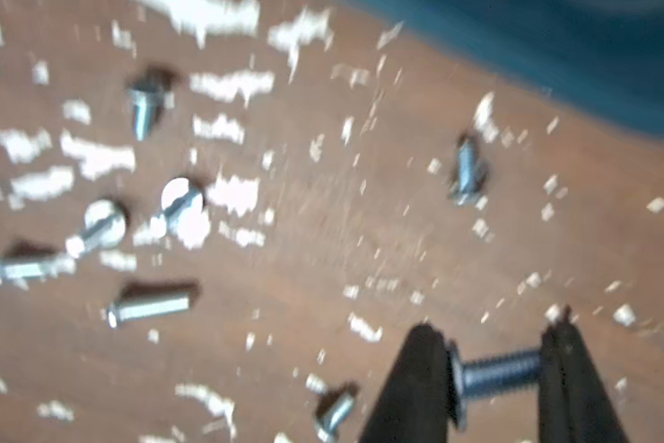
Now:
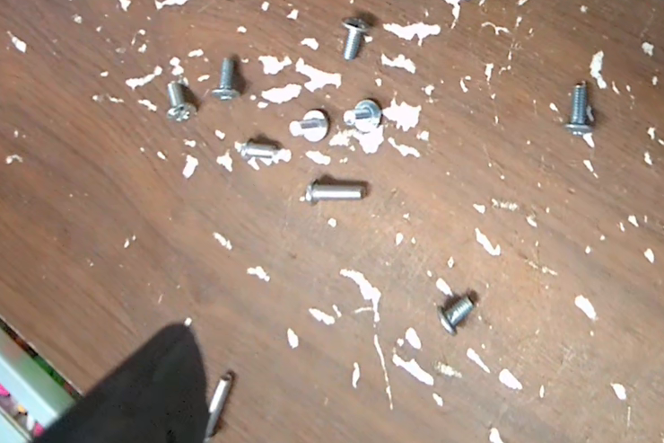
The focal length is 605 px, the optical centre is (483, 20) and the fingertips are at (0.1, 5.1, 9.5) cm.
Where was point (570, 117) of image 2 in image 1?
[455, 182]
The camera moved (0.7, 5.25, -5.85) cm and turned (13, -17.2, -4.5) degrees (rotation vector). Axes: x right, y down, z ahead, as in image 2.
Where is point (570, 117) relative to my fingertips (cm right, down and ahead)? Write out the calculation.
Match in image 1: (455, 182)
Lens distortion: small
Corrected for the turn = (455, 182) rotated by (-13, 17.2, 4.5) degrees = (626, 355)
Shift in y = 355 - 117 = 238 px
Pixels from centre = 355 - 20 = 335 px
Depth = (focal length * move down - pixels from centre * move ahead) / shift = (605 * 5.25 - 335 * (-5.85)) / 238 = (3176.25 - (-1959.75)) / 238 = 5136 / 238 = 21.6 cm
Right of the camera: about 3.1 cm
Down from the camera: about 3.2 cm
From the fingertips = (right, down, depth) - fingertips = (3.1, 3.2, 21.6) - (0.1, 5.1, 9.5) = (3.0, -1.9, 12.1) cm
Is that point where the fingertips would close? no
